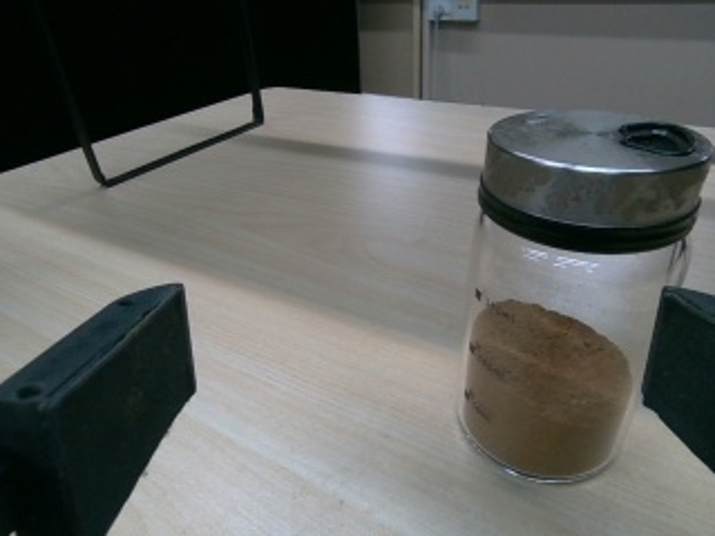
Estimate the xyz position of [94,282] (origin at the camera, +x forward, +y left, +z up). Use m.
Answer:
(0.283, 0.151, -0.008)

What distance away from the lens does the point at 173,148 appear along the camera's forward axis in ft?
1.60

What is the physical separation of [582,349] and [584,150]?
0.173 ft

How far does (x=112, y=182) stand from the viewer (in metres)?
0.41

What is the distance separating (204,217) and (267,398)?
18.7 centimetres

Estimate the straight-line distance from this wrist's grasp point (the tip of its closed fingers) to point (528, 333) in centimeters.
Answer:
4.2

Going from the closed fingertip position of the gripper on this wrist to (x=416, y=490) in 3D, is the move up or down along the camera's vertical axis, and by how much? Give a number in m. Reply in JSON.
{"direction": "down", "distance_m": 0.067}

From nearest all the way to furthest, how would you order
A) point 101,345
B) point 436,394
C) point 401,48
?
point 101,345, point 436,394, point 401,48

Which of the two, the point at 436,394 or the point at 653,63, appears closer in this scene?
the point at 436,394

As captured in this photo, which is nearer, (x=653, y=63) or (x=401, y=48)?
(x=653, y=63)

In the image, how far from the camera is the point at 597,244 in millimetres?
113

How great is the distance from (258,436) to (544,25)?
1650 mm

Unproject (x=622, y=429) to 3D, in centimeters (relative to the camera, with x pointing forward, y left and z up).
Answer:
(15.7, -8.8, -5.4)

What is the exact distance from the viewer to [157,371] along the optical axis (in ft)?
0.23

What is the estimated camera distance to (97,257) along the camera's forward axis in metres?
0.31

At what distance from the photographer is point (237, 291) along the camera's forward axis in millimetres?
266

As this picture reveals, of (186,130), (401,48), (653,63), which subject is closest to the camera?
(186,130)

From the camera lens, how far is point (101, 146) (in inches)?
20.05

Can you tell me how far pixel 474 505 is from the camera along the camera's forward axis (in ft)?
0.50

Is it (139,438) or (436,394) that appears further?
(436,394)

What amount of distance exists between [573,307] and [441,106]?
493 millimetres

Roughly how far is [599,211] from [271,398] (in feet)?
0.47

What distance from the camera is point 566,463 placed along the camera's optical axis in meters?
0.15

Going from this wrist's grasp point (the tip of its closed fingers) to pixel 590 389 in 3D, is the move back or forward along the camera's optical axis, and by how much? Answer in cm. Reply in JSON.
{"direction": "forward", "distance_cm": 2.5}

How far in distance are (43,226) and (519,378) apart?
349 mm

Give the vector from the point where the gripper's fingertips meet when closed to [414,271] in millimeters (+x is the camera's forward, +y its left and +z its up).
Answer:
(160, -20, 5)

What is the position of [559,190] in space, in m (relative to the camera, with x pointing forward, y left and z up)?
(0.111, -0.047, 0.018)
